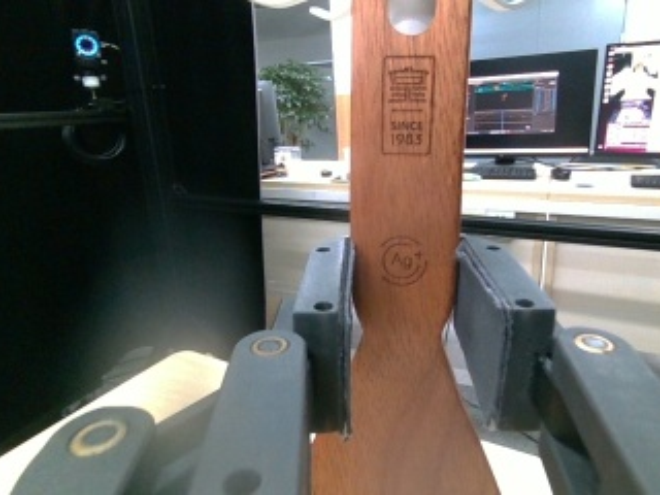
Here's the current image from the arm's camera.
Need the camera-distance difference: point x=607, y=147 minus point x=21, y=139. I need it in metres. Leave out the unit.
0.23
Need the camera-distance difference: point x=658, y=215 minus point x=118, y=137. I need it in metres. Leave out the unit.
-0.39
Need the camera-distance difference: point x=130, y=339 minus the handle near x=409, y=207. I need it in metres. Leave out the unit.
1.53
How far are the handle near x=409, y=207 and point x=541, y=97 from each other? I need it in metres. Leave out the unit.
1.77
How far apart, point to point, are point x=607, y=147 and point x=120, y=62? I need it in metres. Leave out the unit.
1.64
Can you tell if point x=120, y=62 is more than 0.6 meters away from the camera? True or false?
True
